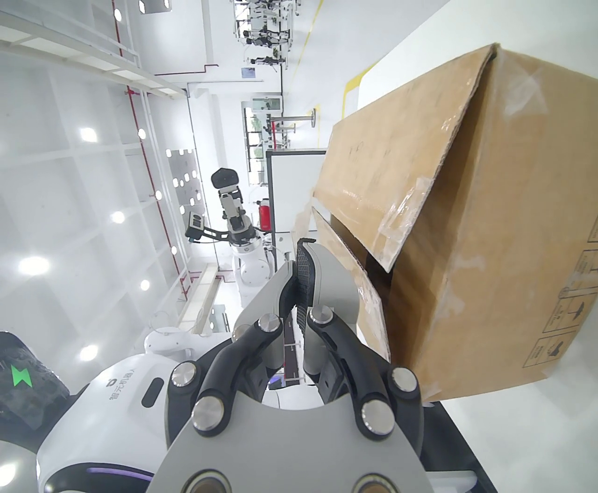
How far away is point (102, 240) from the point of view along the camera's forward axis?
4074 mm

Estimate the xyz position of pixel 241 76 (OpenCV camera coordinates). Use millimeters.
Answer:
(-1216, -3755, 4781)

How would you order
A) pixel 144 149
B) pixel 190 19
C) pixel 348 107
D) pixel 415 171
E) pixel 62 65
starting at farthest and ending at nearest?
pixel 144 149
pixel 190 19
pixel 62 65
pixel 348 107
pixel 415 171

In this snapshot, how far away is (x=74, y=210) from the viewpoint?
361.3 cm

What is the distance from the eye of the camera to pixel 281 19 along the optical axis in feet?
12.259

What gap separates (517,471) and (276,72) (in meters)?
6.178

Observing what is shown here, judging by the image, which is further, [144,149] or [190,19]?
[144,149]

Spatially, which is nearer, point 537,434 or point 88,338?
point 537,434

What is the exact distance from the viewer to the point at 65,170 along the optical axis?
347.6 centimetres

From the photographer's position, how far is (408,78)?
421mm

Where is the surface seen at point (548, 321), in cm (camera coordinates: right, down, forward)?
(19.9, 5.7, 16.9)

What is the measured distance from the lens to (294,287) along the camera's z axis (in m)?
0.114

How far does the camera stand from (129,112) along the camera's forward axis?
4847mm

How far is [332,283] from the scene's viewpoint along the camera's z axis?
0.323 ft

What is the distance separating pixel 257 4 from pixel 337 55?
2.620 m

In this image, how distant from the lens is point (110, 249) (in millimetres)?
4218

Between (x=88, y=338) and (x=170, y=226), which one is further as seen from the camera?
(x=170, y=226)

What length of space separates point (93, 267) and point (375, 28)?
16.831 feet

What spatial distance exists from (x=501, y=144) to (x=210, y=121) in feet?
20.480

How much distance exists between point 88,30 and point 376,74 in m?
5.608

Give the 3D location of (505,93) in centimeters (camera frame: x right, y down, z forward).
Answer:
(10.0, -7.5, 10.0)

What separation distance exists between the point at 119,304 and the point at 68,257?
1274 millimetres

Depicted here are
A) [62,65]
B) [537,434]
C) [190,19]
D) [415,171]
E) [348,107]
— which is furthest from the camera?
[190,19]
